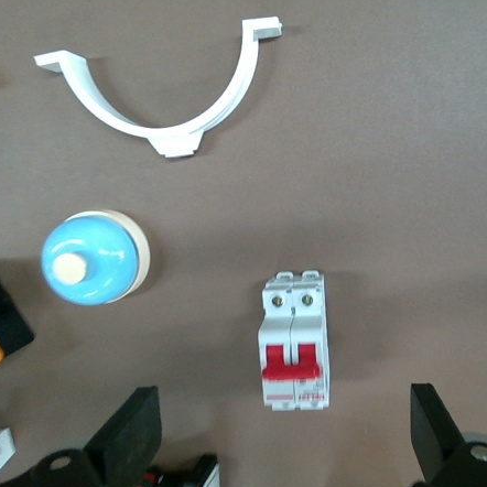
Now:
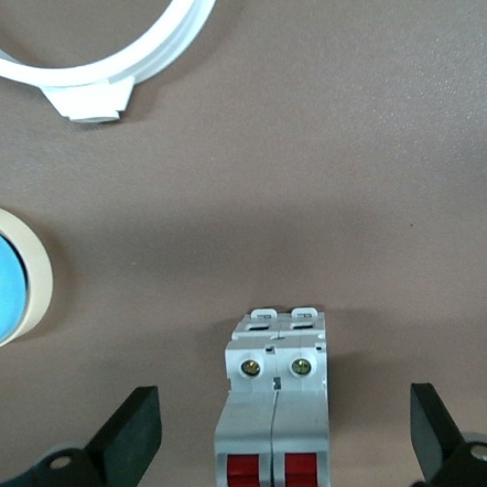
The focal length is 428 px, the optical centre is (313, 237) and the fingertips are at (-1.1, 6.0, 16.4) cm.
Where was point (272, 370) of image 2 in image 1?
[290, 303]
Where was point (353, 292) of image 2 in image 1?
[342, 260]
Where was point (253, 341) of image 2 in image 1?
[279, 287]
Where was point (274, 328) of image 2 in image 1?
[291, 281]
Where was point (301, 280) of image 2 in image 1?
[308, 254]
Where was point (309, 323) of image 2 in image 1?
[313, 280]
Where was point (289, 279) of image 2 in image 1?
[300, 253]
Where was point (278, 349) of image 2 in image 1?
[293, 290]
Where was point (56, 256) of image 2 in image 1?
[152, 241]
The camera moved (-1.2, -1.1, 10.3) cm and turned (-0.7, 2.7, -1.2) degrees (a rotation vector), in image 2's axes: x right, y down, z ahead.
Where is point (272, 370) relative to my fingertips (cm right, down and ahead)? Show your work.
In image 1: (290, 303)
Lens distortion: small
Without the rotation = (290, 303) rotated by (0.7, -2.7, 1.2) degrees = (268, 297)
Shift in y = 297 − 370 = -73 px
Pixels from centre = 297 − 237 = 60 px
Depth = (focal length × move down − pixels from centre × move ahead) / shift = (428 × (-1.1) − 60 × 10.3) / (-73) = (-470.8 − 618) / (-73) = -1088.8 / (-73) = 14.9 cm
Right of the camera = (x − centre x) × depth / focal length = (272 − 313) × 14.9 / 428 = -1.4 cm
Down from the camera = (y − centre y) × depth / focal length = (370 − 237) × 14.9 / 428 = 4.6 cm
From the fingertips = (right, down, depth) − fingertips = (-1.4, 4.6, 14.9) − (-1.1, 6.0, 16.4) = (-0.3, -1.4, -1.5) cm
Between the fingers? maybe
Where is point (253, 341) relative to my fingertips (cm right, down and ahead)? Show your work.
In image 1: (279, 287)
Lens distortion: small
Without the rotation = (279, 287) rotated by (0.7, -2.7, 1.2) degrees = (258, 281)
Shift in y = 281 − 341 = -60 px
Pixels from centre = 281 − 237 = 44 px
Depth = (focal length × move down − pixels from centre × move ahead) / shift = (428 × (-1.1) − 44 × 10.3) / (-60) = (-470.8 − 453.2) / (-60) = -924 / (-60) = 15.4 cm
Right of the camera = (x − centre x) × depth / focal length = (253 − 313) × 15.4 / 428 = -2.2 cm
Down from the camera = (y − centre y) × depth / focal length = (341 − 237) × 15.4 / 428 = 3.7 cm
From the fingertips = (right, down, depth) − fingertips = (-2.2, 3.7, 15.4) − (-1.1, 6.0, 16.4) = (-1.1, -2.3, -1.0) cm
Between the fingers? no
